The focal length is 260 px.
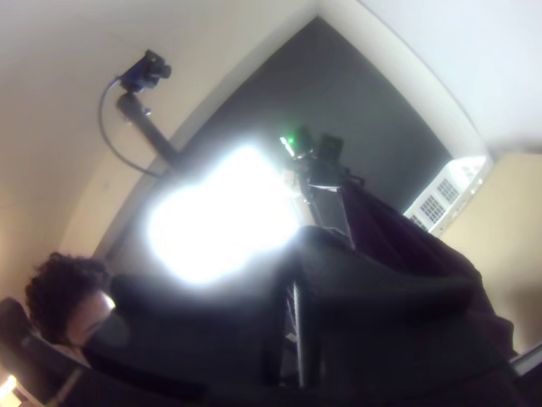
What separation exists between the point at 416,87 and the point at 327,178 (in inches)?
55.18

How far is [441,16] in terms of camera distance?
67.1 centimetres

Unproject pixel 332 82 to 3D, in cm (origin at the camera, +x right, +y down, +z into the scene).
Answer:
(43.4, -86.5, 167.7)

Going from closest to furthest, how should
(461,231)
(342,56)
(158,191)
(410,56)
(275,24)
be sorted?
(461,231)
(410,56)
(275,24)
(342,56)
(158,191)

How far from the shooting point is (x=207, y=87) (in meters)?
1.459

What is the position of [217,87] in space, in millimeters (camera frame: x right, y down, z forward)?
(-349, -724, 1496)

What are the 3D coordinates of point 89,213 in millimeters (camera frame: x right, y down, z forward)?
(-1627, 143, 1907)

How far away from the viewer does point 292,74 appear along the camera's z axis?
1.689m

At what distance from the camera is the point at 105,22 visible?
761 millimetres

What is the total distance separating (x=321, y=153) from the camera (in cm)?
49.0

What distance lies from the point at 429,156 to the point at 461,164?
0.701 metres

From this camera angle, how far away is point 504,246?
509 mm

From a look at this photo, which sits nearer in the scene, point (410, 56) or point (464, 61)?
point (464, 61)

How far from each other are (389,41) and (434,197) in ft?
3.102

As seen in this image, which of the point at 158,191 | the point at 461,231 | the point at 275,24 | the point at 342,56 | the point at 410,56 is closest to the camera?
the point at 461,231

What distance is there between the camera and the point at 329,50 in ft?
5.316

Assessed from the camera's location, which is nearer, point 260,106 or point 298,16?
point 298,16

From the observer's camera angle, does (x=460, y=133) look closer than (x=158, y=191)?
Yes

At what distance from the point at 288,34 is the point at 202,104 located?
0.784 meters

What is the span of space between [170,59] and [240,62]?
1.509 ft

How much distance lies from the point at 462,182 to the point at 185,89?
1746 mm

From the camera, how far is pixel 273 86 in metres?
1.721

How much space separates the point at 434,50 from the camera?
2.986ft
